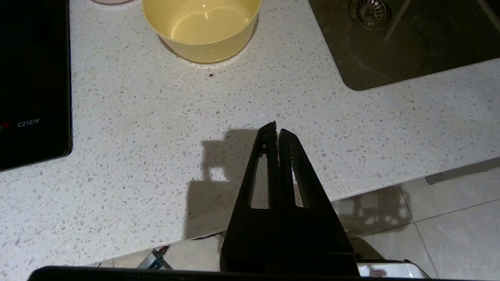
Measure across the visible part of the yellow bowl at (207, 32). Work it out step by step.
Actual size ≈ 10.2 cm
Edge pixels: (156, 32), (252, 32)
Size in the image = 252 − 156 = 96 px
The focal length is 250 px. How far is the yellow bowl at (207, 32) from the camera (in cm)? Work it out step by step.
Depth = focal length × actual size ÷ size in the image = 250 × 10.2 ÷ 96 = 26.6 cm
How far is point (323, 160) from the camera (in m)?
0.244
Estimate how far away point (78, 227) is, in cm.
23.2
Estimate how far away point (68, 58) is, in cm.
28.7
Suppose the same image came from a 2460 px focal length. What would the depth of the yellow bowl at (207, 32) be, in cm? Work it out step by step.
Depth = focal length × actual size ÷ size in the image = 2460 × 10.2 ÷ 96 = 261.4 cm
